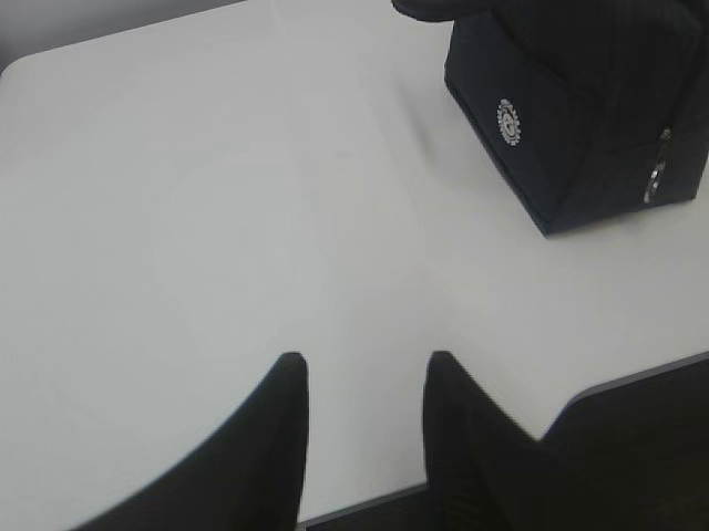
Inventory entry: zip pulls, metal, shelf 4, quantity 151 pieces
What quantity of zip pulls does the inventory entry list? The entry lists 151 pieces.
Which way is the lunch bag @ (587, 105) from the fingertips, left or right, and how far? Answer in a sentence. The lateral shift required before the jaws line up with the lunch bag @ (587, 105) is 13.7 centimeters to the right.
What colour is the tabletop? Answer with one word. White
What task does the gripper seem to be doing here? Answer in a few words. Probably reaching toward a fabric bag
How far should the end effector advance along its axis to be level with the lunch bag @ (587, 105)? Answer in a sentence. Counting only the direction the gripper points, the lunch bag @ (587, 105) is ahead of the jaw tips by 24.2 centimeters.
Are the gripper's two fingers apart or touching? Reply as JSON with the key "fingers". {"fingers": "apart"}
